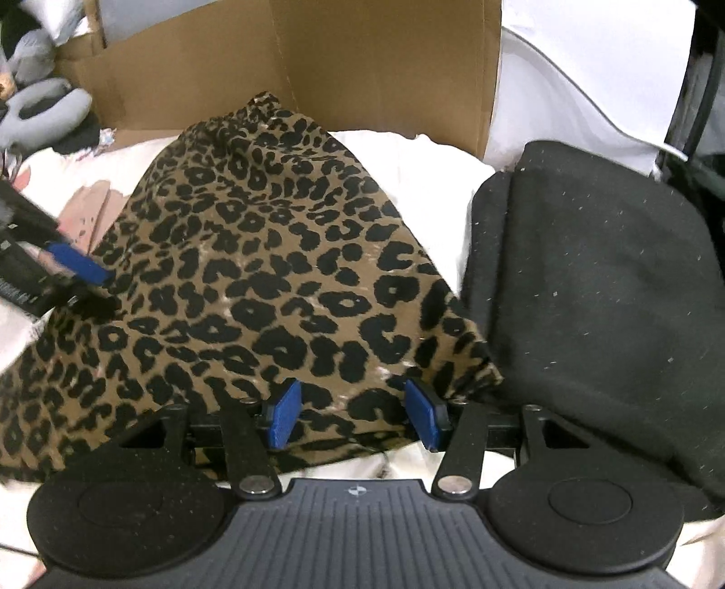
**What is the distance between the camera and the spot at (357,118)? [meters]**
0.36

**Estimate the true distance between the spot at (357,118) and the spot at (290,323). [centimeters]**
30

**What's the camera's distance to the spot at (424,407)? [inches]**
4

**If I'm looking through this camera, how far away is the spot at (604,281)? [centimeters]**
19

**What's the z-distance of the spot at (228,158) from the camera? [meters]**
0.28

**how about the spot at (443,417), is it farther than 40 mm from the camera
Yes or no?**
Yes.

